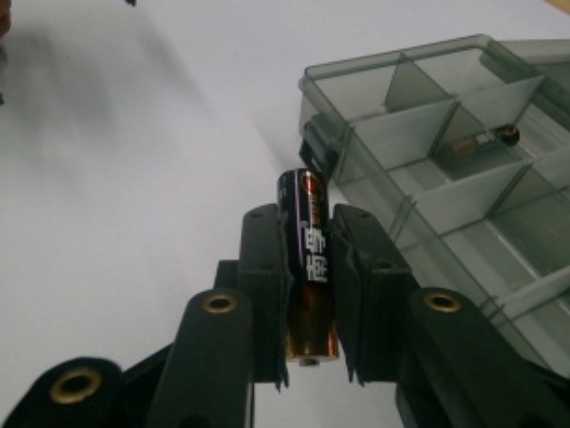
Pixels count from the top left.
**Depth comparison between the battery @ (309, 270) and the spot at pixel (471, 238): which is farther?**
the spot at pixel (471, 238)

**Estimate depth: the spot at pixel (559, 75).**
~292 millimeters

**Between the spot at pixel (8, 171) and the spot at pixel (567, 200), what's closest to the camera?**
the spot at pixel (567, 200)

